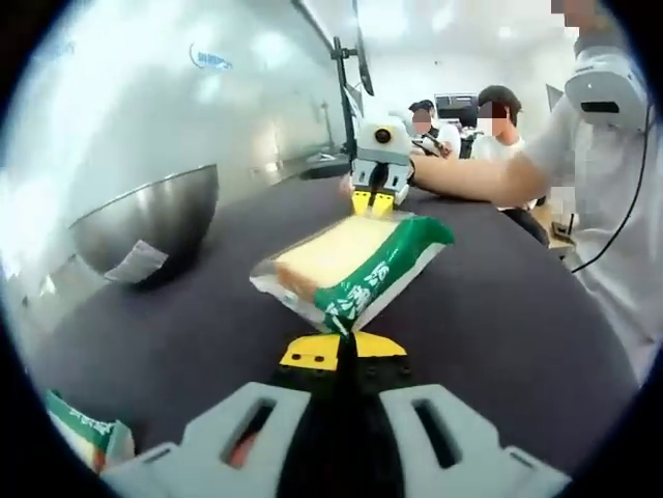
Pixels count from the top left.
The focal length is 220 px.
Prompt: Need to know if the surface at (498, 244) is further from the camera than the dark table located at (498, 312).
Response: Yep.

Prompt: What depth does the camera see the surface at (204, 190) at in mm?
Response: 243

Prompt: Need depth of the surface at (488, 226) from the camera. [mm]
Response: 259

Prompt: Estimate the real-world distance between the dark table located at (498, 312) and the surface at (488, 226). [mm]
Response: 181

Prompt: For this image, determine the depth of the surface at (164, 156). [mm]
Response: 385

